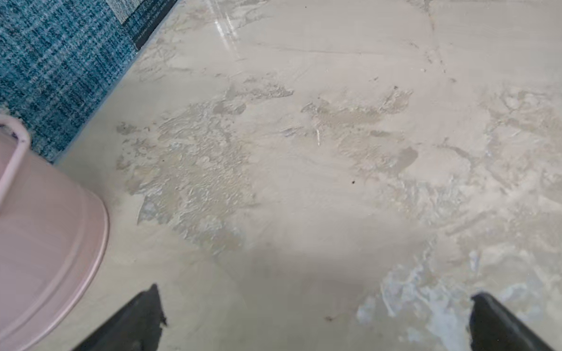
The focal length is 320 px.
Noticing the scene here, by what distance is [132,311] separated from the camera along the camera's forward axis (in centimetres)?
9.2

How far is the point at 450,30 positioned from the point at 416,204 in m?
0.14

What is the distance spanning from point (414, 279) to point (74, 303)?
172mm

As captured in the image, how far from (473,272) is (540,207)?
46 millimetres

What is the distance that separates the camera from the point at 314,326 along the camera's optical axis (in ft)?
0.48

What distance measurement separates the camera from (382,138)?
7.28 inches

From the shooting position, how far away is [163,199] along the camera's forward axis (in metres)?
0.21

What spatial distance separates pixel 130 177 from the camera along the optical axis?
0.22 m

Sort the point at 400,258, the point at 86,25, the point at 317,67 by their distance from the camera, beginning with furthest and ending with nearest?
the point at 86,25
the point at 317,67
the point at 400,258

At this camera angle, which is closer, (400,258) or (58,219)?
(400,258)

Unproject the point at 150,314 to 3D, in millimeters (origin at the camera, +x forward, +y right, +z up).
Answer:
(100, -36, -36)

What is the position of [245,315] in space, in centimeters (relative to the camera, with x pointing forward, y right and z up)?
(15.9, -1.5, -5.9)

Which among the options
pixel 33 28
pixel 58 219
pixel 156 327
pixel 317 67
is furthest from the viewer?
pixel 33 28

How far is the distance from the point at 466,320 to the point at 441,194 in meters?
0.05

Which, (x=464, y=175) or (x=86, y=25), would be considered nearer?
(x=464, y=175)

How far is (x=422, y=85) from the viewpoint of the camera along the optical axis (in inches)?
7.76

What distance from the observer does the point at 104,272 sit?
7.57 inches

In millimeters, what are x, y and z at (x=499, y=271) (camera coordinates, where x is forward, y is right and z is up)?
(134, 96, -39)

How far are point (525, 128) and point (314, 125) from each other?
0.401 feet

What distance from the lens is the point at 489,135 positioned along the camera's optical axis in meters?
0.17

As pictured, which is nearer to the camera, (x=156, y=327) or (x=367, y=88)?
(x=156, y=327)

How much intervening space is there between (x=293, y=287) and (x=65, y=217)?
0.12m

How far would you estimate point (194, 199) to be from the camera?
0.20m
